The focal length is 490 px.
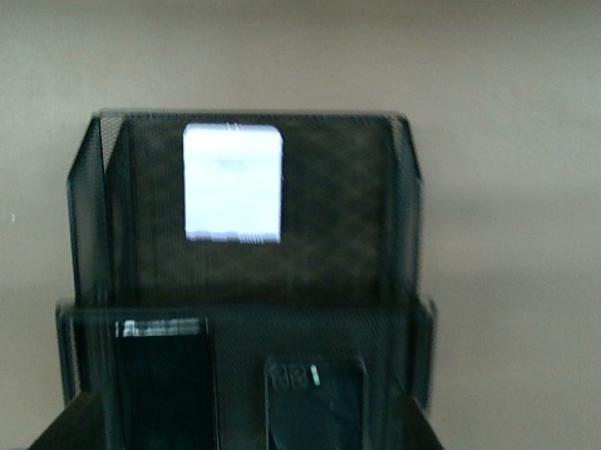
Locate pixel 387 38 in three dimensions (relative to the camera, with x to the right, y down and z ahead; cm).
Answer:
(7.8, -16.9, 44.4)

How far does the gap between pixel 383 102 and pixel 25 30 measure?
329 mm

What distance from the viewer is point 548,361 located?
0.505 metres

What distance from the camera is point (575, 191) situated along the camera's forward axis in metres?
0.477

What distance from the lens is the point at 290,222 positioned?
1.522 ft

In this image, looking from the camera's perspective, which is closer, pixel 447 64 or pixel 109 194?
pixel 109 194

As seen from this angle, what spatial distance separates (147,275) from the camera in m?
0.464

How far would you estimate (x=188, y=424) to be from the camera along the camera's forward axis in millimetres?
343

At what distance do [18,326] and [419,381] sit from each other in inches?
15.09

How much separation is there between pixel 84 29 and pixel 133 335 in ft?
0.921

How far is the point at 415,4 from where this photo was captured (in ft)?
1.446

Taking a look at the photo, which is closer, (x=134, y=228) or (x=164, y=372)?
(x=164, y=372)

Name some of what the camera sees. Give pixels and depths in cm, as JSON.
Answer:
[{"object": "slim phone", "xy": [171, 411], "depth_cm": 34.1}, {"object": "basket", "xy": [250, 117], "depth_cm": 44.6}, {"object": "lilac phone", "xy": [232, 182], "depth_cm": 38.0}, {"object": "squarish black phone", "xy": [315, 408], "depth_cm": 34.6}]

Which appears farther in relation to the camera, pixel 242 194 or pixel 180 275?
pixel 180 275

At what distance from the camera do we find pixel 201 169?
14.73 inches

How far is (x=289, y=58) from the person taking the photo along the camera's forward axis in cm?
44.1

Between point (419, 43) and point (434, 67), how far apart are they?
2.6 cm

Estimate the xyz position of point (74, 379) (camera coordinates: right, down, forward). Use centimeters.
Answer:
(-16.1, 11.0, 33.8)
